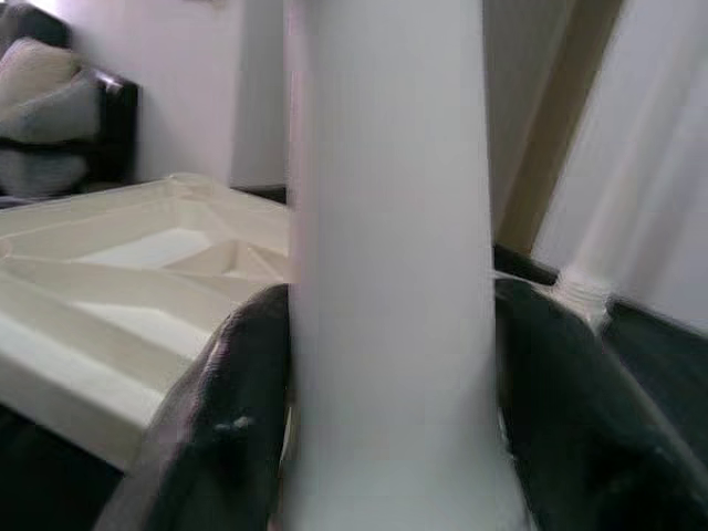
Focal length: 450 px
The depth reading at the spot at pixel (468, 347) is 7 cm.
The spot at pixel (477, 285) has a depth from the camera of 8 cm.
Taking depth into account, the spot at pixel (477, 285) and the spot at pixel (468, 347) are 1 cm apart.
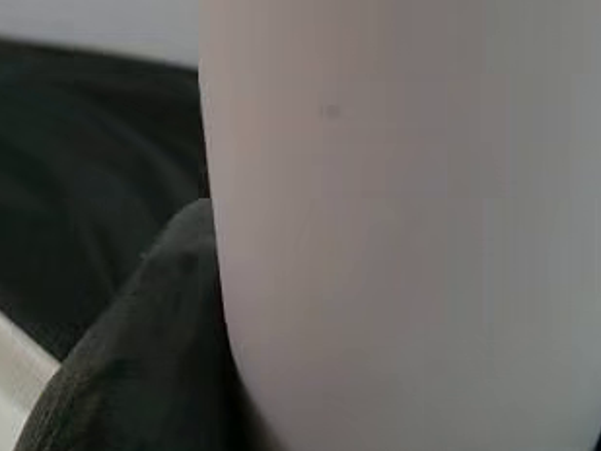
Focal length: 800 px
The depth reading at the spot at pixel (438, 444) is 6 cm.
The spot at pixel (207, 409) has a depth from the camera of 6 cm.
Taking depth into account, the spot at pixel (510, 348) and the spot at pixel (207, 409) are 2 cm apart.
